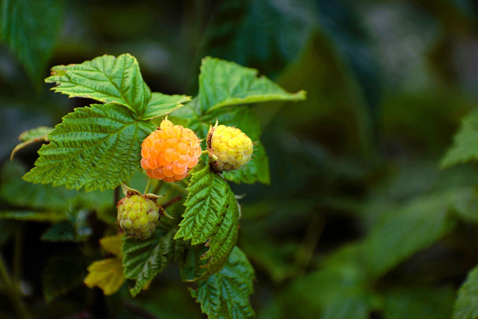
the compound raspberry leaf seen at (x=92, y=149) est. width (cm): 3
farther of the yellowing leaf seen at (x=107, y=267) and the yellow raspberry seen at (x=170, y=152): yellowing leaf
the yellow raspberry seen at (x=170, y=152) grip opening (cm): 2
